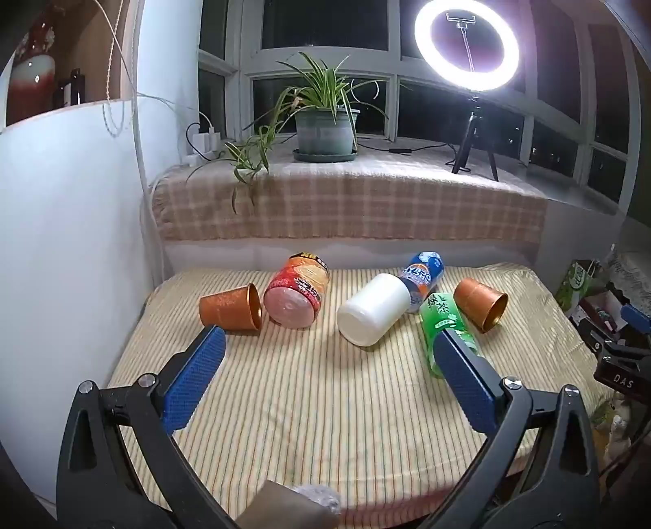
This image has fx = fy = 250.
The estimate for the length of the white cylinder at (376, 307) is 4.5 inches.
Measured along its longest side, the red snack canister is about 4.8 inches.
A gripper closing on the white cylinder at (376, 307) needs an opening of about 2.6 inches.
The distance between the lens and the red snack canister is 13.1 inches.
